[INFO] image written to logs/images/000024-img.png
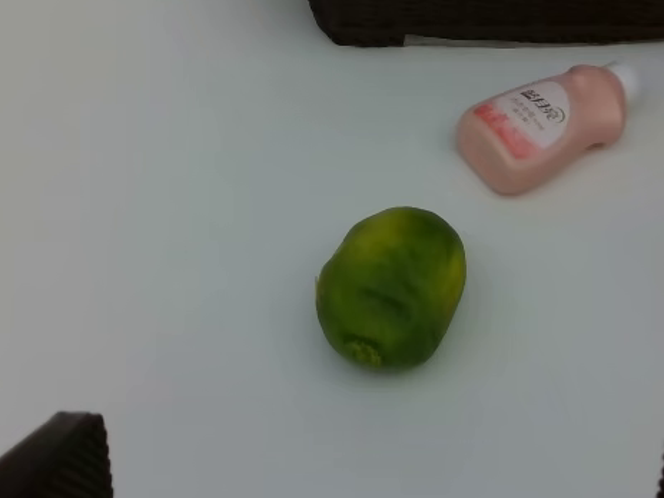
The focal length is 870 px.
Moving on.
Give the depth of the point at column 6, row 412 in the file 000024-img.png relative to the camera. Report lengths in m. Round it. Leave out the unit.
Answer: 0.37
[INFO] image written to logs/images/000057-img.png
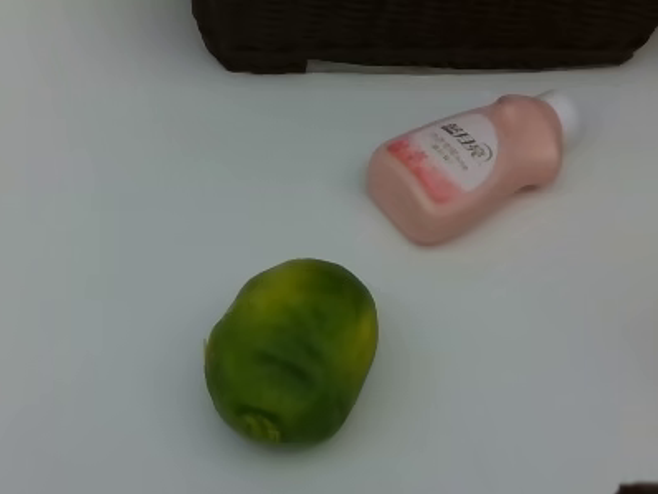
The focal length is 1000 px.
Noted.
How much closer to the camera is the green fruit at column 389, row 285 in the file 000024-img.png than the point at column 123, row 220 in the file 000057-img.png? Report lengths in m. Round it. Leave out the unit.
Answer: 0.09
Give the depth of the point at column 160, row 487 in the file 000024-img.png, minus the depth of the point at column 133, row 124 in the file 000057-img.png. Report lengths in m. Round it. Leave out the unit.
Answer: -0.13
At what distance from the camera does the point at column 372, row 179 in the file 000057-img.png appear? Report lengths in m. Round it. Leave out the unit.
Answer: 0.46
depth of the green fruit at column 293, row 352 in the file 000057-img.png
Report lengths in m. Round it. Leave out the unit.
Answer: 0.36
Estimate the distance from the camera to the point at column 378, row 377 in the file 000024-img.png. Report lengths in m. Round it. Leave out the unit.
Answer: 0.39
